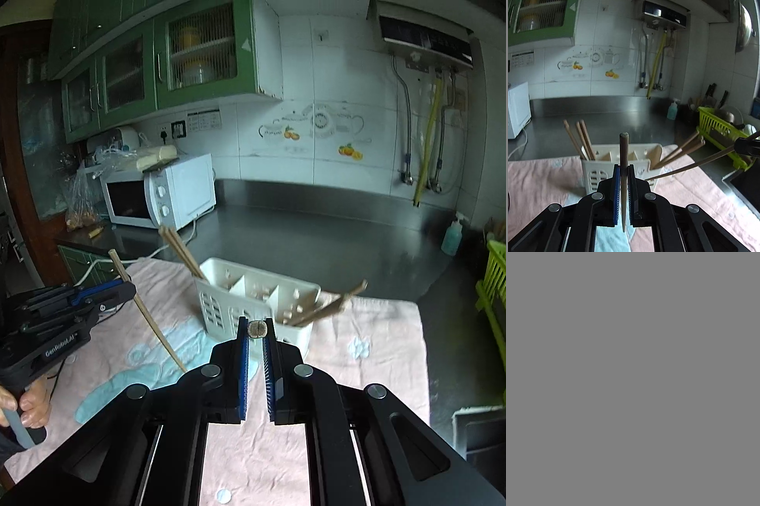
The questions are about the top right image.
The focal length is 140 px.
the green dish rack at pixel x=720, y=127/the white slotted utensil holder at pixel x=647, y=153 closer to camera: the white slotted utensil holder
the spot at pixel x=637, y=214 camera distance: 2.6 in
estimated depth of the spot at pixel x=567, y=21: 17.1 in
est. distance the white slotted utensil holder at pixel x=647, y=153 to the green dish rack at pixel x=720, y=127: 20.1 in
